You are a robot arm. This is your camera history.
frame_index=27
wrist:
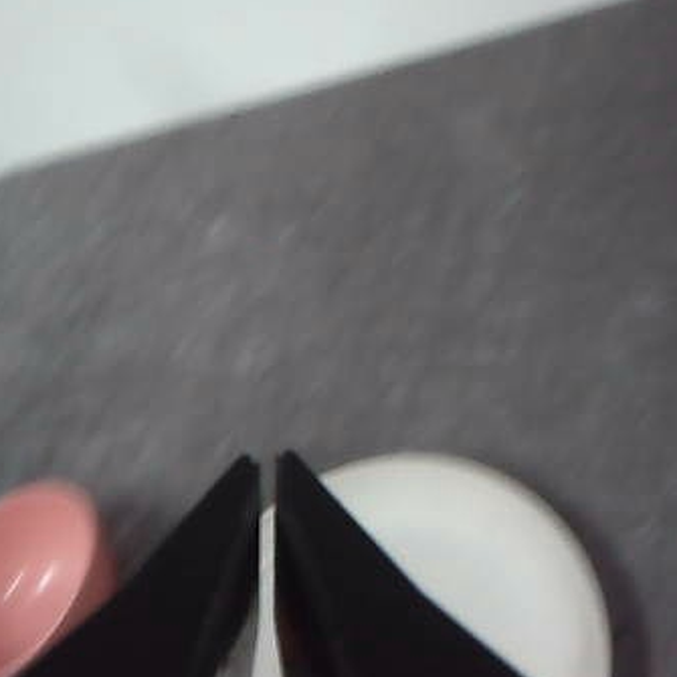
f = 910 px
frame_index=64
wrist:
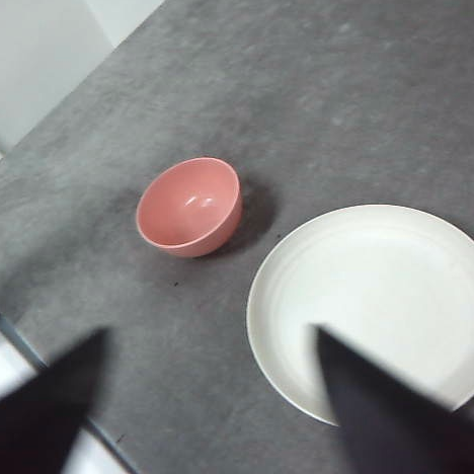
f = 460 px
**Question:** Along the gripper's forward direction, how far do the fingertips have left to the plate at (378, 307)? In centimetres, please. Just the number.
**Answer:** 24.1

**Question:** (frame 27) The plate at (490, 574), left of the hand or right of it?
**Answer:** right

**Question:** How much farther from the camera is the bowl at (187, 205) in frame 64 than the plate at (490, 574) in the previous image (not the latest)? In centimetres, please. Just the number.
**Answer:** 12.5

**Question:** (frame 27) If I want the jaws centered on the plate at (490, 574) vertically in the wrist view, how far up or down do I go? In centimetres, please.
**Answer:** down by 21.1

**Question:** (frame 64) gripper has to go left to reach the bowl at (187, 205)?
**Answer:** Yes.

